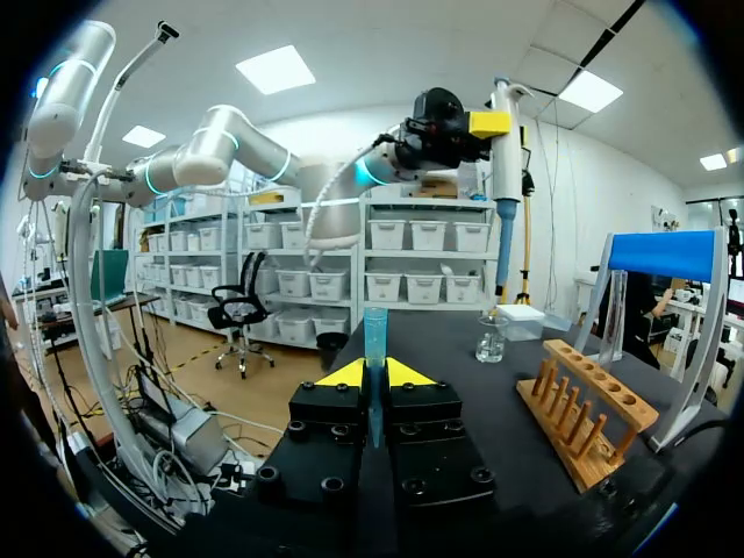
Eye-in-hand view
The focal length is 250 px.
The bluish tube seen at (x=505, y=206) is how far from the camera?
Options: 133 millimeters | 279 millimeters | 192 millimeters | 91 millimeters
192 millimeters
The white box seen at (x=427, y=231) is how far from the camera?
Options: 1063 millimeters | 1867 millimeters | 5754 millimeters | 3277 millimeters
1867 millimeters
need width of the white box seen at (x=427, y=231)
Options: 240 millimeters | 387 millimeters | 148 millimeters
240 millimeters
